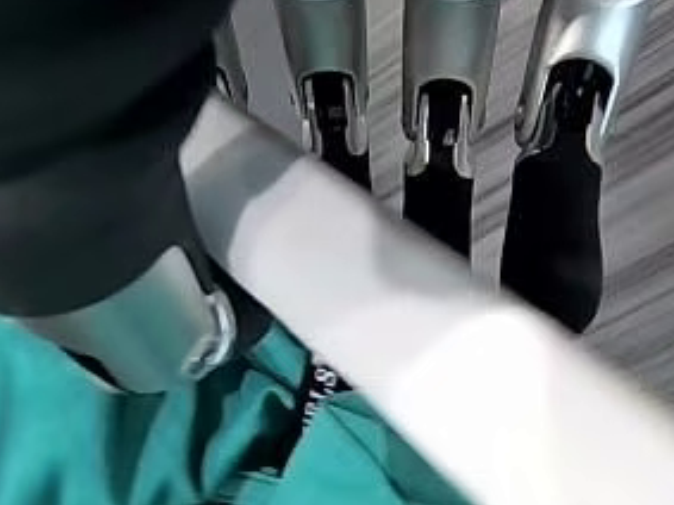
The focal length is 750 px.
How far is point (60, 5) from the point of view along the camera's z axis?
0.051 metres

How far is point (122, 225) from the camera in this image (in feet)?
0.240

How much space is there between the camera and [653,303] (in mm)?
697

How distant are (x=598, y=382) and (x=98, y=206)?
0.206ft

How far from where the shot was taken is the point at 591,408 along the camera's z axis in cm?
9.0

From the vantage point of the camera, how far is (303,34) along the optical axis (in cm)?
12.5

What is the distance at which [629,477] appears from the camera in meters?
0.086

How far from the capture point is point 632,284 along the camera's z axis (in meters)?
0.712

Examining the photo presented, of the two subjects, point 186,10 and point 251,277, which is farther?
point 251,277

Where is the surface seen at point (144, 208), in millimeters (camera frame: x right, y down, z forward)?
(-18, -4, 74)

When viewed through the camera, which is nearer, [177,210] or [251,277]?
[177,210]

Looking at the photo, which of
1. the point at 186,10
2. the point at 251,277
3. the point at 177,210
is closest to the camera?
the point at 186,10

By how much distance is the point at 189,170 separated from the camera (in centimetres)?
12.2

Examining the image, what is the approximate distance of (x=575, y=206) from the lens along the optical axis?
13.0 centimetres

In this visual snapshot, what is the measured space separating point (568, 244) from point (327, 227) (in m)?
0.045

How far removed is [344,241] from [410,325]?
0.017 m

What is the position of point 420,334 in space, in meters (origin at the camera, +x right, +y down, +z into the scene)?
(0.011, 0.011, 0.099)

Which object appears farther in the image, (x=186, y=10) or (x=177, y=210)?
(x=177, y=210)

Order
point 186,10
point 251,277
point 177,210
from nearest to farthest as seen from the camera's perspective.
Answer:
1. point 186,10
2. point 177,210
3. point 251,277

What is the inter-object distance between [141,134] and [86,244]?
0.51 inches

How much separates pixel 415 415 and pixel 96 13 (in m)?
0.065

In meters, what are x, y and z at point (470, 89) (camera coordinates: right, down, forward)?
(0.026, -0.032, 0.149)
